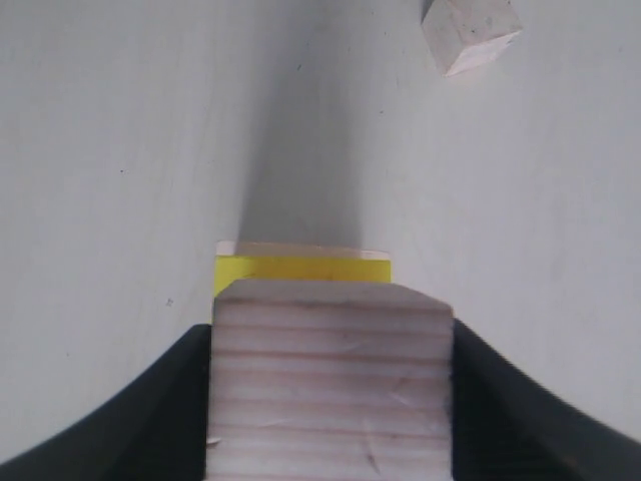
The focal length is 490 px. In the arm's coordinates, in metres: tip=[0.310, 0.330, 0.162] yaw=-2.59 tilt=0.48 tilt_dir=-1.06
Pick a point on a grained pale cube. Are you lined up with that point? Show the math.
Grained pale cube: pixel (468, 32)
Spot straight below the gripper: (325, 360)
Gap right in the picture ≈ 0.092 m
Gap up in the picture ≈ 0.170 m
Picture right, in the arm's axes = (cos(yaw), sin(yaw)) = (cos(-2.59), sin(-2.59)) = (-0.852, -0.524)
Picture up, in the arm's axes = (-sin(yaw), cos(yaw)) = (0.524, -0.852)
Move = gap right × picture right + gap up × picture up = 0.092 × (-0.852, -0.524) + 0.170 × (0.524, -0.852) = (0.011, -0.193) m
New position = tip + move = (0.310, 0.330) + (0.011, -0.193) = (0.321, 0.137) m
Length of the move = √(0.011² + (-0.193)²) = 0.193 m
Lined up (within 0.02 m)? 0.193 ≥ 0.02, so no
